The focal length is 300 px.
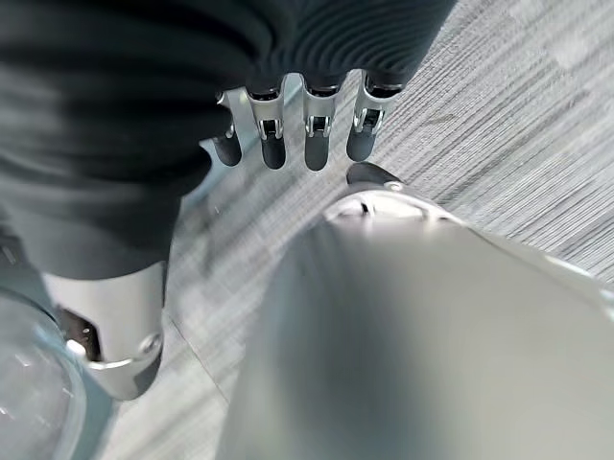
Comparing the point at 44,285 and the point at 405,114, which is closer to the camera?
the point at 44,285

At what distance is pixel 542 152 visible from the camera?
490 millimetres

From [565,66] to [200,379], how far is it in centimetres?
90.4

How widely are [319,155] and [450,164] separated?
1.471ft

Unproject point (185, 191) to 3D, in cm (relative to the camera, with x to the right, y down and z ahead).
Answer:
(-2.2, -1.1, 6.2)

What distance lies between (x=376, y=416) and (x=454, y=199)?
0.51m

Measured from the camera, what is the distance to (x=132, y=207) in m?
0.05

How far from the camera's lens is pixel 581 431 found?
7.7cm

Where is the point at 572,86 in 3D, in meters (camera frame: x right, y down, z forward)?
(0.438, -0.247, 0.468)

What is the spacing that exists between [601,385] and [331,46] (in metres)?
0.12

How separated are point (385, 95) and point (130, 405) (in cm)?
97.1

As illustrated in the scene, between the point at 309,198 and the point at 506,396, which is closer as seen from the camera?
the point at 506,396

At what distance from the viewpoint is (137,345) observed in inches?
2.81

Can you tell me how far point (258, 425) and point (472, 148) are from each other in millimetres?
557

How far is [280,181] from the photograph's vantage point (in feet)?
1.99

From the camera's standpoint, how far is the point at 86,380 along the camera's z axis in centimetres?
40.4

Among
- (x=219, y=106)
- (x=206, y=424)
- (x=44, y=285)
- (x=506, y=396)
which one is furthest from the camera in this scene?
(x=206, y=424)

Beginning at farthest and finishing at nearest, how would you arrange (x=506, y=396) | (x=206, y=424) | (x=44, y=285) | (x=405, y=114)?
(x=206, y=424)
(x=405, y=114)
(x=44, y=285)
(x=506, y=396)

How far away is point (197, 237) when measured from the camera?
0.64 metres

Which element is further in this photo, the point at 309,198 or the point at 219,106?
the point at 309,198

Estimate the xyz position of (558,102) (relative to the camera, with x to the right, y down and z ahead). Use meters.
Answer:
(0.421, -0.225, 0.475)

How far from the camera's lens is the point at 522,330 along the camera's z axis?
102 millimetres

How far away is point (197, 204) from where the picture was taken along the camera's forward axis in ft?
1.79
